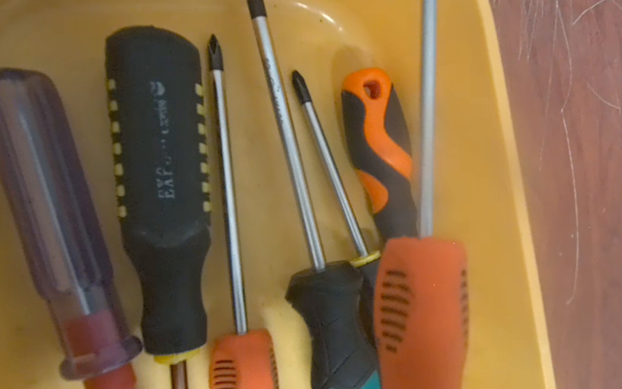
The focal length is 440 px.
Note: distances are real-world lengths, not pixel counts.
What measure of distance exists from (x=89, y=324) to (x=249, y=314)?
48mm

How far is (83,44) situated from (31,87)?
1.12 inches

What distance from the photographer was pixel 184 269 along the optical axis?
0.146m

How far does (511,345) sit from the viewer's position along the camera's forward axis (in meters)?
0.163

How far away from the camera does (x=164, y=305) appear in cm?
14.6

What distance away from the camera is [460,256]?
7.4 centimetres

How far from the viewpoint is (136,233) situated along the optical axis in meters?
0.141

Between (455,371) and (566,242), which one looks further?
(566,242)

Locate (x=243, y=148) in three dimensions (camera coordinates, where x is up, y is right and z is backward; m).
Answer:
(0.015, -0.022, -0.172)

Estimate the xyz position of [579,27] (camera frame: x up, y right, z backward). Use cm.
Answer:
(10.2, 17.3, -25.9)

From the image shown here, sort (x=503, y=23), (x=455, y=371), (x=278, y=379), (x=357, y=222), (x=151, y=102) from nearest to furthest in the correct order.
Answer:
(x=455, y=371), (x=151, y=102), (x=278, y=379), (x=357, y=222), (x=503, y=23)

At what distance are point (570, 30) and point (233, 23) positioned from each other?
20.9 cm

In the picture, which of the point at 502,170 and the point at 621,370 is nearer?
the point at 502,170

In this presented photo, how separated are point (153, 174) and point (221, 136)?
0.030m

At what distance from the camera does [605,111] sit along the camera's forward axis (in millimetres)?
264

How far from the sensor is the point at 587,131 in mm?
254

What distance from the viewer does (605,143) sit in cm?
26.1

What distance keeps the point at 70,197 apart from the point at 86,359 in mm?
43

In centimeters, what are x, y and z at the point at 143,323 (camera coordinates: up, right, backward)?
(-3.8, -4.9, -14.9)

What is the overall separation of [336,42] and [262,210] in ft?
0.234

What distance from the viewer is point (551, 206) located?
0.238 meters

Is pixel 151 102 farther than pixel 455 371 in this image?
Yes

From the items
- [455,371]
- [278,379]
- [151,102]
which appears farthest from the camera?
[278,379]
